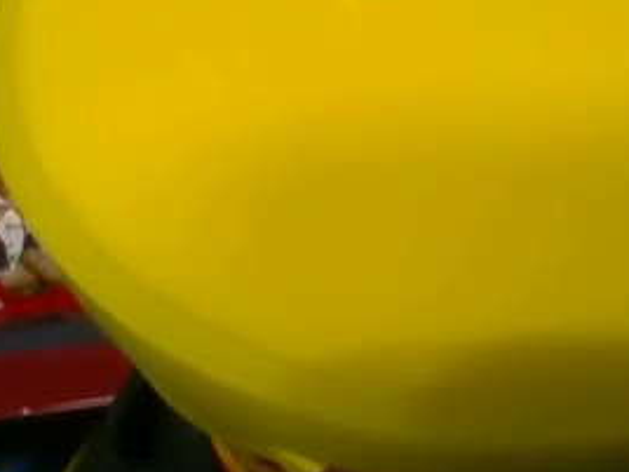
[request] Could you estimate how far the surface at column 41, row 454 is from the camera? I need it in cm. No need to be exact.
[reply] Looks like 92 cm.
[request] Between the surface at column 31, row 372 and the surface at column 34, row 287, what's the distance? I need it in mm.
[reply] They're about 51 mm apart.
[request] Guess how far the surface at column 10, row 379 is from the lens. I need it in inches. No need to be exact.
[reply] 19 in.
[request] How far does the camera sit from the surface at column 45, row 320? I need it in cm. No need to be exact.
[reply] About 48 cm.
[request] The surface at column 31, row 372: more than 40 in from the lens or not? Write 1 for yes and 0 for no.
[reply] 0
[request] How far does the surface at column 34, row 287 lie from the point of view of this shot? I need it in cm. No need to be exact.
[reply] Depth: 48 cm.
